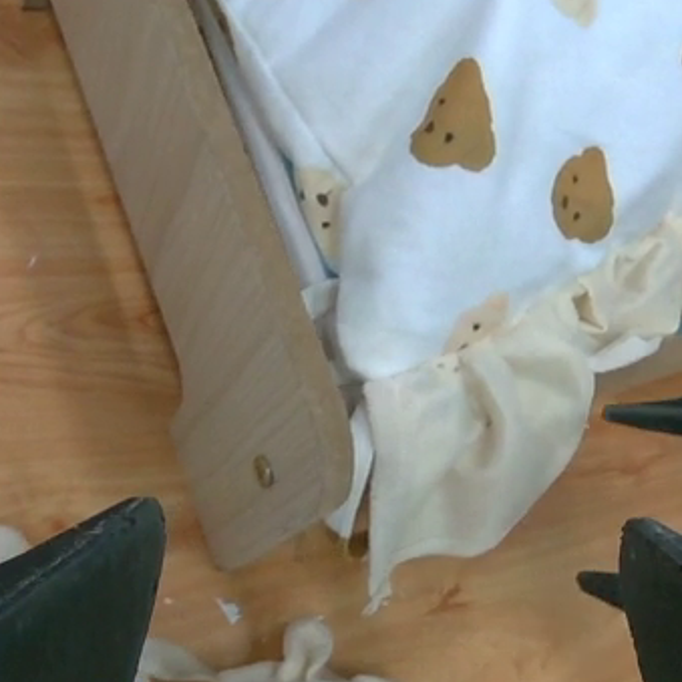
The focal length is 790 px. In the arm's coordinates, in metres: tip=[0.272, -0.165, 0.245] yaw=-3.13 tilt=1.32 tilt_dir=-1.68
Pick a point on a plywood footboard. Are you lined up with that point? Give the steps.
Plywood footboard: pixel (262, 425)
Going straight down, the gripper lands at: (175, 656)
Gap right in the picture ~ 0.004 m
Gap up in the picture ~ 0.070 m
Picture right, in the arm's axes = (cos(yaw), sin(yaw)) = (cos(-3.13), sin(-3.13)) = (-1.000, -0.012)
Picture up, in the arm's axes = (-sin(yaw), cos(yaw)) = (0.012, -1.000)
Move = gap right * picture right + gap up * picture up = 0.004 * (-1.000, -0.012) + 0.070 * (0.012, -1.000) = (-0.003, -0.070) m
Goal = tip + move = (0.272, -0.165) + (-0.003, -0.070) = (0.269, -0.235) m
Distance to move = sqrt((-0.003)**2 + (-0.070)**2) = 0.070 m
Lined up (within 0.02 m)? 0.070 >= 0.02, so no
